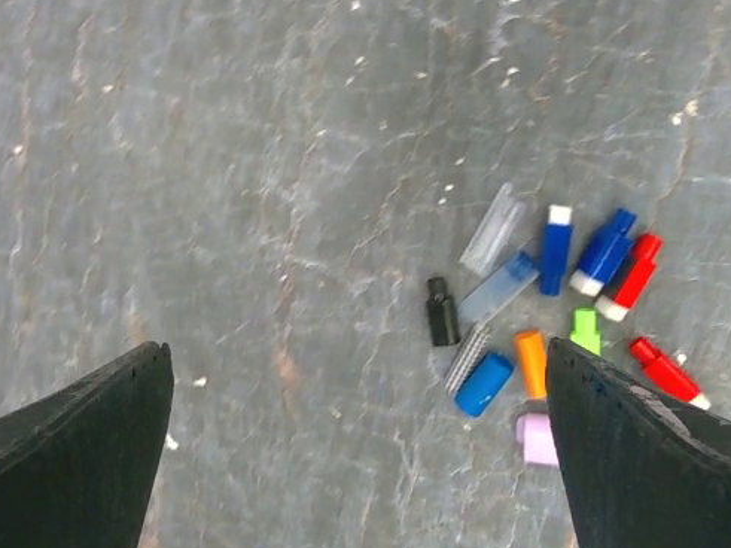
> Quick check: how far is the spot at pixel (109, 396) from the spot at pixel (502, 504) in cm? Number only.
26.4
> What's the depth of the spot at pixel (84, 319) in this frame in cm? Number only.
40.0
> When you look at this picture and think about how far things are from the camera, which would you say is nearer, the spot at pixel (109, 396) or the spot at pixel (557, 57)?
spot at pixel (109, 396)
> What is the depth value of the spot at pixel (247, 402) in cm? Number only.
37.0
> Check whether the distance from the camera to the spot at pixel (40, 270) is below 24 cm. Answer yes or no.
no
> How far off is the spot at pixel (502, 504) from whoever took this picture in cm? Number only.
32.9
